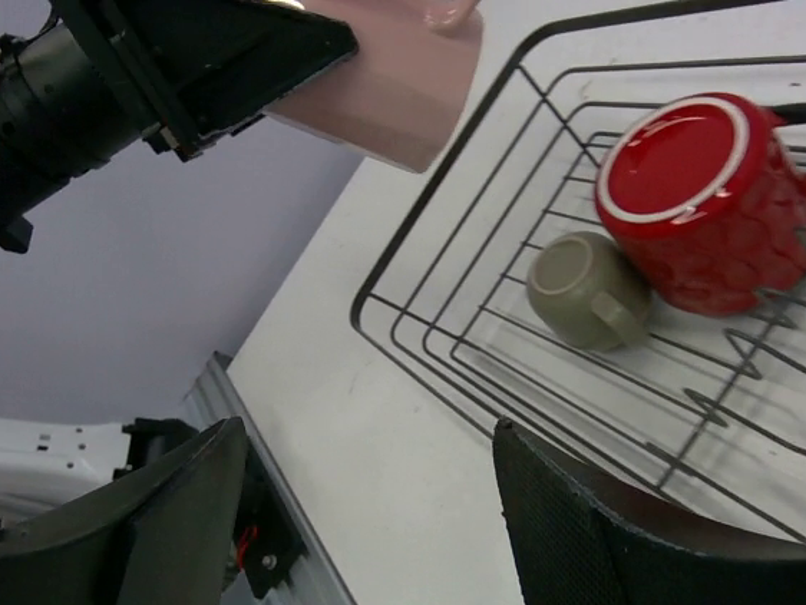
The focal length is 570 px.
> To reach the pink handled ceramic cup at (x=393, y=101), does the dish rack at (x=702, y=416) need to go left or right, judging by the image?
left
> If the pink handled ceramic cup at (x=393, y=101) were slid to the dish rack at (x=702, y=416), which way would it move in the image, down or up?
down
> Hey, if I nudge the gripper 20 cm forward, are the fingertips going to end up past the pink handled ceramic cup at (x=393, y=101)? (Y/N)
Y
